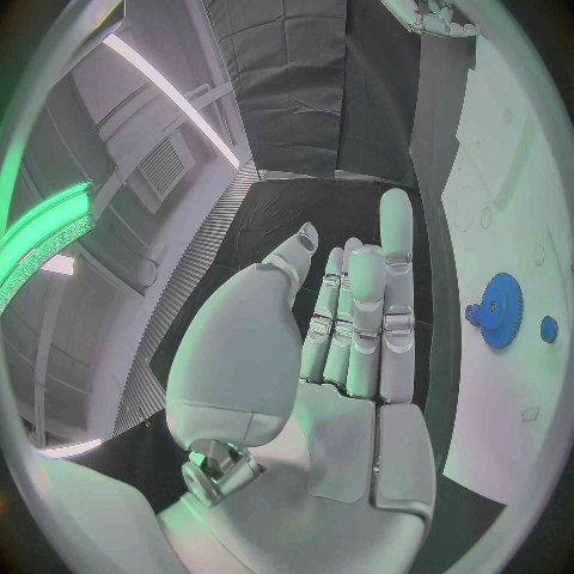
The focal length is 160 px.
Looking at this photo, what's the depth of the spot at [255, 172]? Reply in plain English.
It's about 154.8 cm away.
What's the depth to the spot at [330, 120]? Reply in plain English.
Around 75.7 cm.
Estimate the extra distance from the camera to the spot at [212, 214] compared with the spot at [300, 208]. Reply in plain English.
by 35.1 cm
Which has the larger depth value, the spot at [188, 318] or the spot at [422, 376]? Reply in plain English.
That would be the spot at [188, 318].
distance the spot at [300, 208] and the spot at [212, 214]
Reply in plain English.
Close to 90.4 cm.
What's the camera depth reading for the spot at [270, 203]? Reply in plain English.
It's roughly 118.0 cm from the lens.
